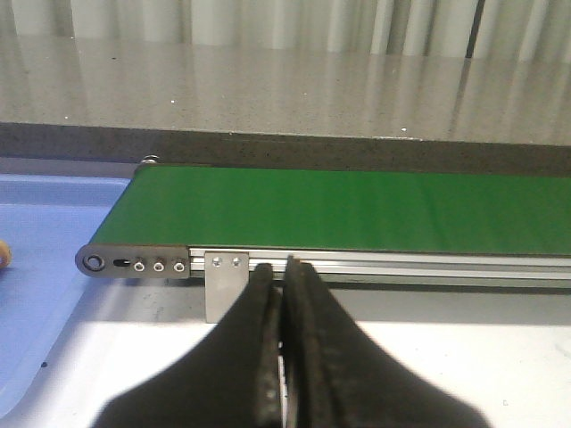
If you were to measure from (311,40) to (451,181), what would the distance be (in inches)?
29.55

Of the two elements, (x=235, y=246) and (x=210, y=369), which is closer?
(x=210, y=369)

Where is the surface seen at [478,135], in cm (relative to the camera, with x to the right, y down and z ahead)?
(22.9, -6.9, 52.5)

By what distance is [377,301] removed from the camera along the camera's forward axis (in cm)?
39.0

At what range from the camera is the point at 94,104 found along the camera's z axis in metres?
0.556

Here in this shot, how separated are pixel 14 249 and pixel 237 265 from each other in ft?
0.818

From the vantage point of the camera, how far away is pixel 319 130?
513 millimetres

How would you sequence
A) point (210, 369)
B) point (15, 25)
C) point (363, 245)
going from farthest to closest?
1. point (15, 25)
2. point (363, 245)
3. point (210, 369)

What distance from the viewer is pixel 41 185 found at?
50.6 cm

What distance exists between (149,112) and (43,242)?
194mm

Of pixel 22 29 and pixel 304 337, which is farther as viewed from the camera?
pixel 22 29

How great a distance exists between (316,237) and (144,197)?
0.161m

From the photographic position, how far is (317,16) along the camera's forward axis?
1075 mm

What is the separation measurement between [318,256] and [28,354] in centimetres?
20.9

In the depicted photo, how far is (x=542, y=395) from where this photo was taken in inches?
12.23

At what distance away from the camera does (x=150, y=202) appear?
0.386 m

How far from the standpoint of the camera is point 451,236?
35.9cm

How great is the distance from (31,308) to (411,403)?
379 mm

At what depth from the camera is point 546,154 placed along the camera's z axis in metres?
0.511

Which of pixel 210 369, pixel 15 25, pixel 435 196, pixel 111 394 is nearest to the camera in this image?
pixel 210 369

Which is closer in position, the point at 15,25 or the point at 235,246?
the point at 235,246

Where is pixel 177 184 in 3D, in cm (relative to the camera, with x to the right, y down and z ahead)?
(-10.5, -1.0, 42.0)

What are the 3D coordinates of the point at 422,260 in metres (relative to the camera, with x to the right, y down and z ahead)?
(0.105, 0.052, 0.340)
